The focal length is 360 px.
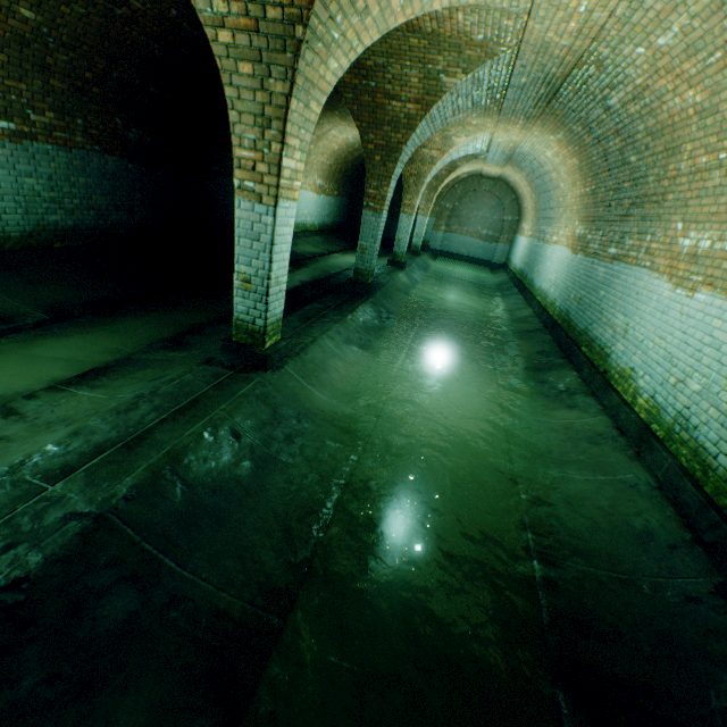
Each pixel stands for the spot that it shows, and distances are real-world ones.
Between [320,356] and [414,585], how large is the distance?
3.24 metres

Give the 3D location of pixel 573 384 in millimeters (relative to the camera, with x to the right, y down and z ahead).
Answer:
(3484, 349, 6043)

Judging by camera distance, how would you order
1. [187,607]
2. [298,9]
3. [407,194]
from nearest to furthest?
[187,607] < [298,9] < [407,194]

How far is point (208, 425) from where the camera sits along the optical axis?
321 cm

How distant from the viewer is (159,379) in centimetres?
395

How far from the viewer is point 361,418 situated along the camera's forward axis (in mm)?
4406

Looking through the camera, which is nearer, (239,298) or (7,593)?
(7,593)

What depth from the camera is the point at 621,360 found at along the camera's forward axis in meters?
5.38

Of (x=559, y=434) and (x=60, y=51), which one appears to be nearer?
(x=559, y=434)

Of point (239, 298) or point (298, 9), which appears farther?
point (239, 298)

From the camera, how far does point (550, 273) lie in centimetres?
1067

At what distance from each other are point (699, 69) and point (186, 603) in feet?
21.7

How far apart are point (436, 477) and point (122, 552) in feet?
9.22

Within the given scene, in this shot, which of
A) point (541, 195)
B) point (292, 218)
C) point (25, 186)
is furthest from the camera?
point (541, 195)

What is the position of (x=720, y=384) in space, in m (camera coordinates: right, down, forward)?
(3.42, 0.20, 3.48)

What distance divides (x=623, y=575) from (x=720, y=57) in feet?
15.9

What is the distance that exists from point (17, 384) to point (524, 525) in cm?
545

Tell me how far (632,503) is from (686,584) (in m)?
0.88

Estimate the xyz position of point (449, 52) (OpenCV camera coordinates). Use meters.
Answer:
(1.32, -4.77, 5.58)

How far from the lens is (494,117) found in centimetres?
866

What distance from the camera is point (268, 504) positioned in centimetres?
294

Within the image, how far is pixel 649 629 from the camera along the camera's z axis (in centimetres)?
254

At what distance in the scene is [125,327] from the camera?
5.74 metres
